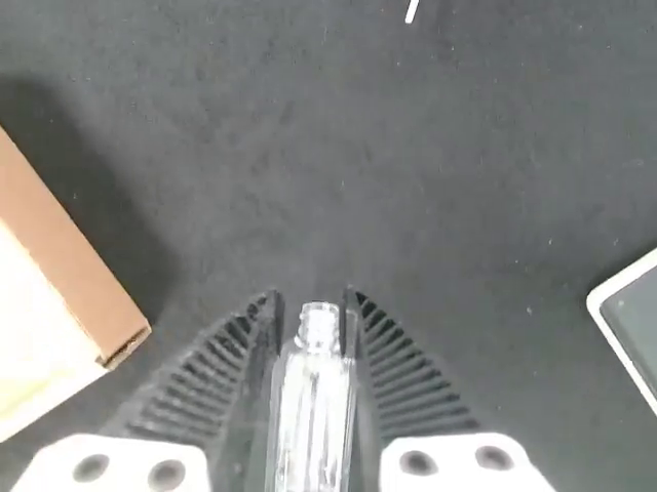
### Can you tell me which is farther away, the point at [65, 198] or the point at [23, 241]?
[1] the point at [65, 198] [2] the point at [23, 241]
[1] the point at [65, 198]

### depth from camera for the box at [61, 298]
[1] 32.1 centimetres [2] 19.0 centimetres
[2] 19.0 centimetres

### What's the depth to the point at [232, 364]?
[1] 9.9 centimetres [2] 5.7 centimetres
[1] 9.9 centimetres

